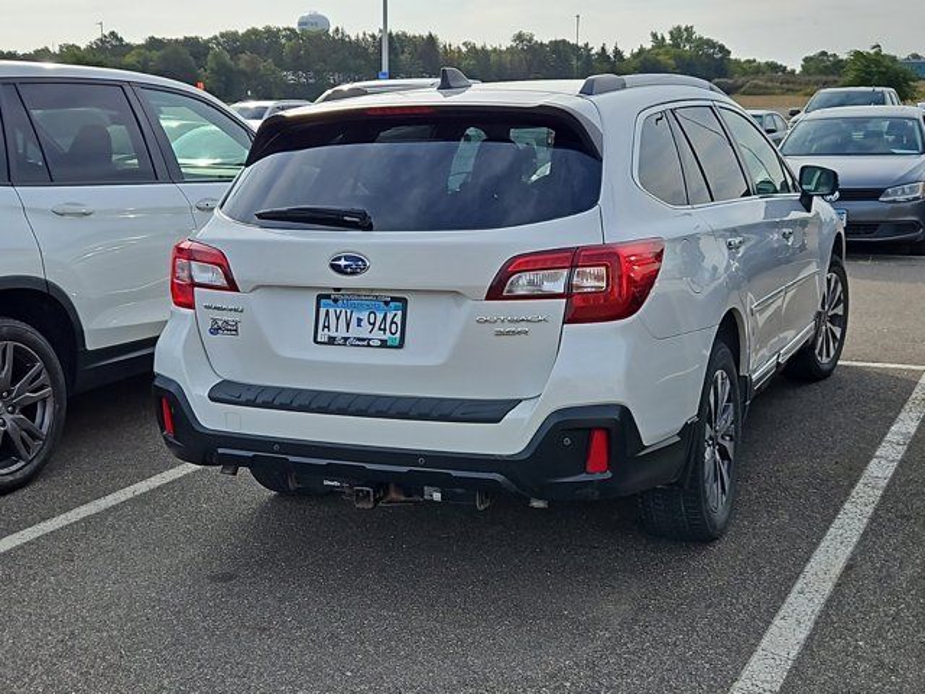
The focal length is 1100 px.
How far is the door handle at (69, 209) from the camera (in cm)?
527.3
